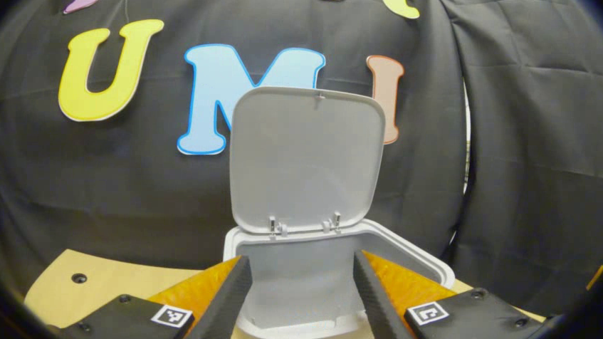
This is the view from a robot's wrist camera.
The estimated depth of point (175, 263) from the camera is 22 inches.
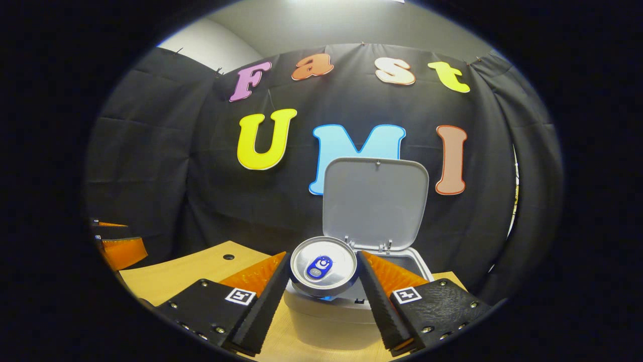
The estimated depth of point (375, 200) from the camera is 11 inches.
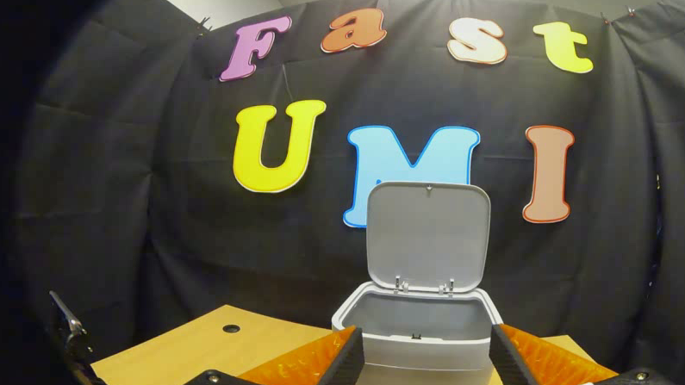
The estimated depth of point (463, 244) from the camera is 15 inches.
